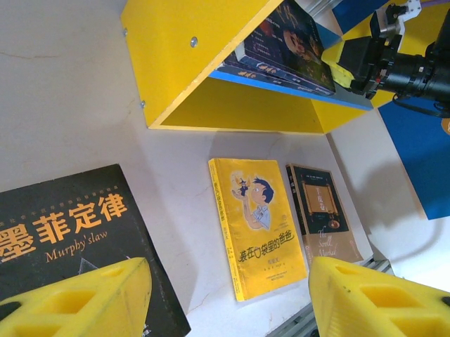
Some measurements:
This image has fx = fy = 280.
Which object has the greater depth, the dark book at (69,226) or the yellow book at (266,261)?
(A) the dark book
(B) the yellow book
Answer: (B)
Determine the length of the yellow book at (266,261).
(A) 33.1 cm
(B) 20.6 cm
Answer: (B)
